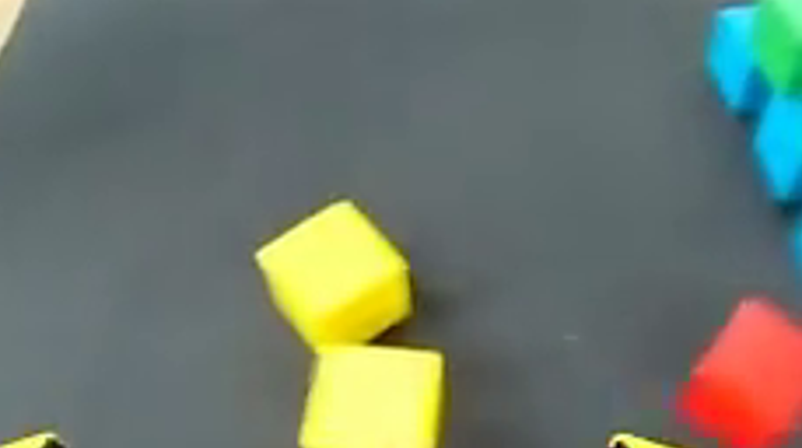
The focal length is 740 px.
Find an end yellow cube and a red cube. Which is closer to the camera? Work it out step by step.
End yellow cube: at (334, 274), depth ~ 20.7 cm
Red cube: at (754, 386), depth ~ 16.9 cm
Comparison: 16.9 < 20.7
Closer to the camera: red cube
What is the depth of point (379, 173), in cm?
26.8
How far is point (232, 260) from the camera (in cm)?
25.2
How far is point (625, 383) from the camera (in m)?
0.206
